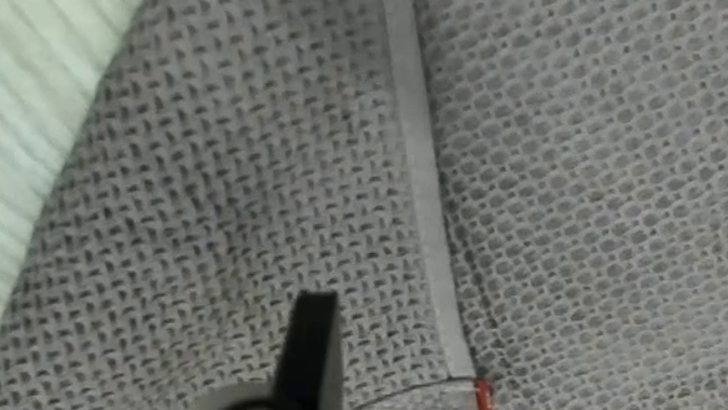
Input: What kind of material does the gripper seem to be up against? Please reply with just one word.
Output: Fabric
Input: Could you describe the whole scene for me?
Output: This is a close view of grey, mesh-like textured fabric with a smooth pale grey strip running down it. A pale, ribbed greenish-white material shows in the upper left corner. A dark, blurry part that looks like the gripper pokes in from the bottom edge, and there is a small bit of red near the lower end of the strip.
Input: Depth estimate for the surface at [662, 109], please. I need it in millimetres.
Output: Close to 228 millimetres.
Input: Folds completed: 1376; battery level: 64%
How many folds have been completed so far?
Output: So far, 1376 folds have been completed.
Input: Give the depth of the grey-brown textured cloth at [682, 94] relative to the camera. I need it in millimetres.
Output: Maybe 229 millimetres.
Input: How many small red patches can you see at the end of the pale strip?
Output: There is one small red patch at the end of the strip.
